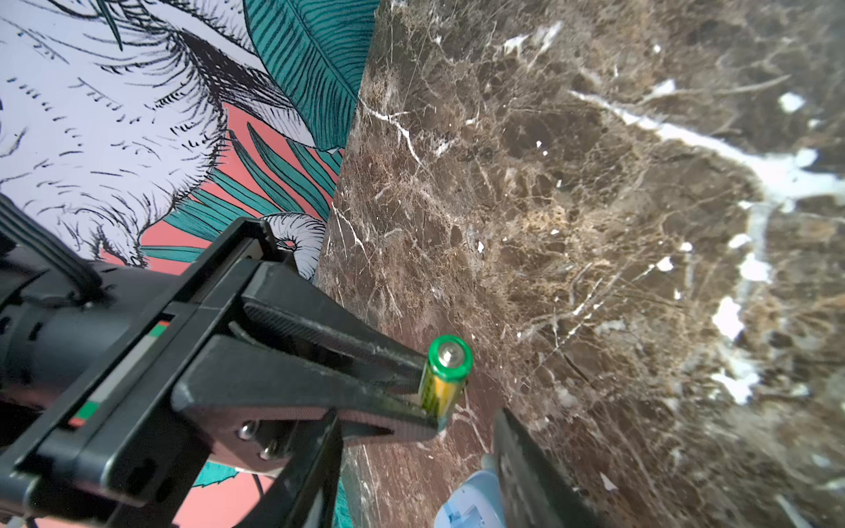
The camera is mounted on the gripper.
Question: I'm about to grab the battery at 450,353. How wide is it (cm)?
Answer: 1.3

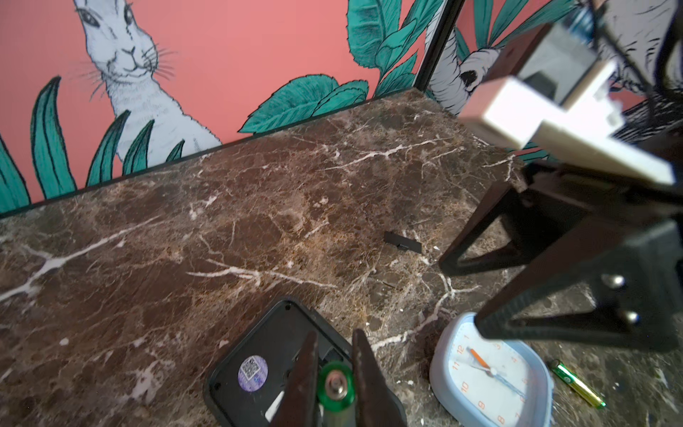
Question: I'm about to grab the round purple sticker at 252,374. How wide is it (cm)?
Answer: 2.3

